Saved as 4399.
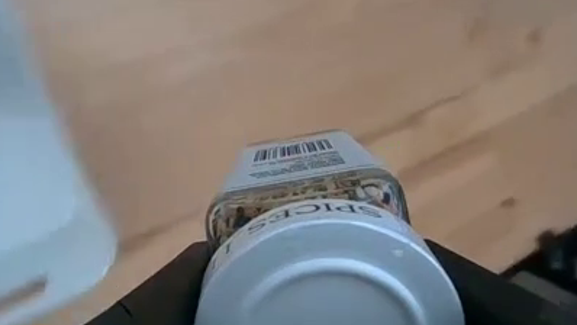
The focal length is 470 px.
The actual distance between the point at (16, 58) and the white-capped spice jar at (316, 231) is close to 260mm.
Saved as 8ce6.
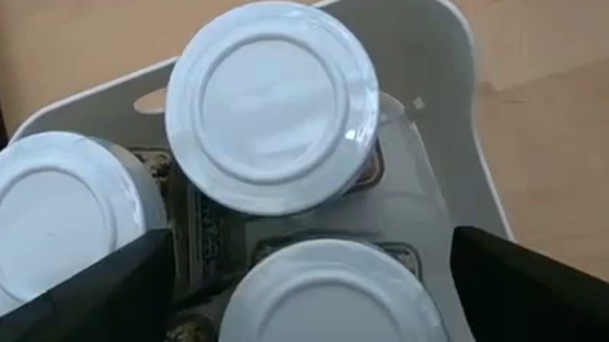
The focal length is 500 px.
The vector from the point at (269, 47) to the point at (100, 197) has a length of 47mm.
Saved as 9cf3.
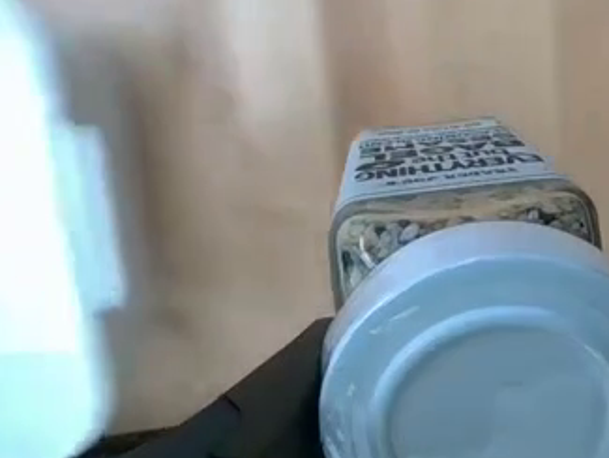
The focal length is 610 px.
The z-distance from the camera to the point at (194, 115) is 245mm.
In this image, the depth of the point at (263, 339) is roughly 263mm.
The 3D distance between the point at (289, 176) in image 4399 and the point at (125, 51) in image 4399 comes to 230mm.
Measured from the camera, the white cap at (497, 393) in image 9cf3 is 70mm away.
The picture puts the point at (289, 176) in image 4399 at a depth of 102mm.
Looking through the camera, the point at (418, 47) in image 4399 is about 416mm away.
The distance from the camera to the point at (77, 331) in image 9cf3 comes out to 258mm.
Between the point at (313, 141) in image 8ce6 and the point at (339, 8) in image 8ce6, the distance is 48mm.
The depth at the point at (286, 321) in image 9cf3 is 261mm.
